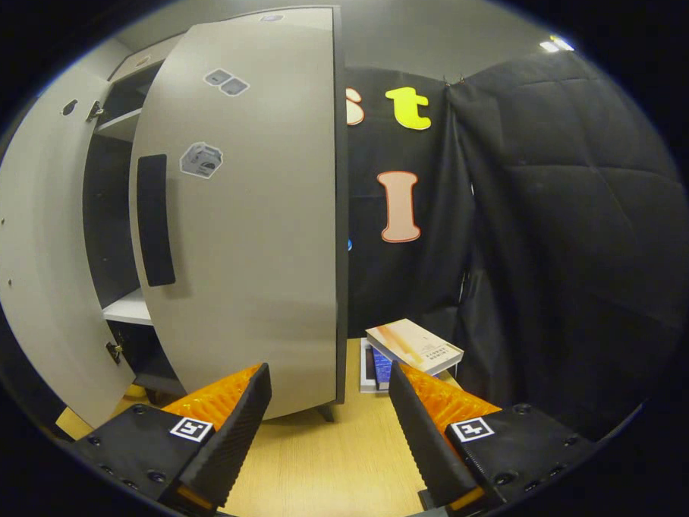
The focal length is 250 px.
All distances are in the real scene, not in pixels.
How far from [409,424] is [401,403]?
1.9 cm

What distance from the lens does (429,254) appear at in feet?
3.145

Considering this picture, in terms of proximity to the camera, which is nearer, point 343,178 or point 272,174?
point 272,174

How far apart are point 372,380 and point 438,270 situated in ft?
1.951

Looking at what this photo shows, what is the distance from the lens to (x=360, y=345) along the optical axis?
30.49 inches

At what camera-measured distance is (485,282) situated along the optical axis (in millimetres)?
886

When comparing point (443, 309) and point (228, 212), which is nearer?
point (228, 212)

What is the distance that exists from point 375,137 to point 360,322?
813 millimetres

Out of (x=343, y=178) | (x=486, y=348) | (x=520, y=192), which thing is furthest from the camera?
(x=486, y=348)

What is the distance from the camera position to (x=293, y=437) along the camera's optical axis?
0.372 metres

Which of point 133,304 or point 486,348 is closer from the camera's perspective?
point 133,304

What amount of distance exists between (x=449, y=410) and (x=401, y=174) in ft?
2.953

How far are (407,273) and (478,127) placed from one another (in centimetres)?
74.4

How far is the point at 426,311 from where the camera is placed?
39.95 inches

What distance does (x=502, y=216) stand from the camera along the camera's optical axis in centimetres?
71.5

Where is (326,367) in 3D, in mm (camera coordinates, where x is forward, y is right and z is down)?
(338, -26, 190)

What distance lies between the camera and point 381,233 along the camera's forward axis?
87.5 centimetres

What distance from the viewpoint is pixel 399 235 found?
900mm

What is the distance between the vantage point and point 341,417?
1.476 feet

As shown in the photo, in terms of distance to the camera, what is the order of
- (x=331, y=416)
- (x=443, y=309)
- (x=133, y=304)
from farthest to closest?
1. (x=443, y=309)
2. (x=331, y=416)
3. (x=133, y=304)

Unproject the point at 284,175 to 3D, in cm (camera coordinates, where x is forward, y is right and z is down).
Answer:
(25.2, -6.7, -10.6)

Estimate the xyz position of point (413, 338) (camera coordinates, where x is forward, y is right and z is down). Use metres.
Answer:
(0.683, 0.214, 0.274)

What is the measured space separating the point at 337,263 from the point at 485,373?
94.9 centimetres
